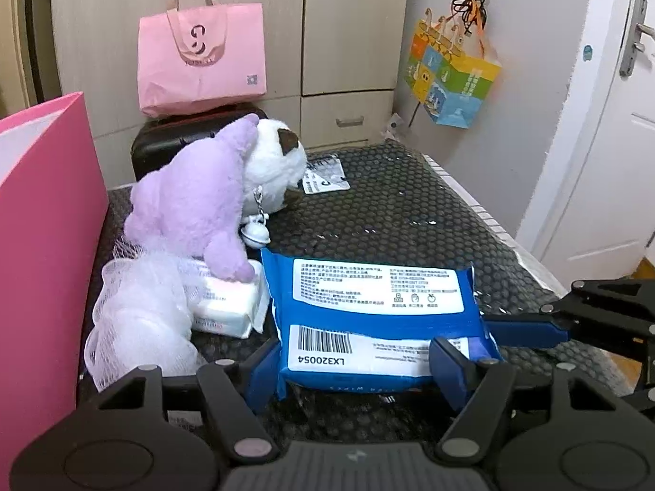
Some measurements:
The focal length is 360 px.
the pink tote bag at pixel (201,59) vs the lilac plush at pixel (187,204) closest - the lilac plush
spatial distance the pink tote bag at pixel (201,59) to the white label at pixel (338,285) - 30.6 inches
the white label at pixel (338,285) distance from viewpoint - 7.1 inches
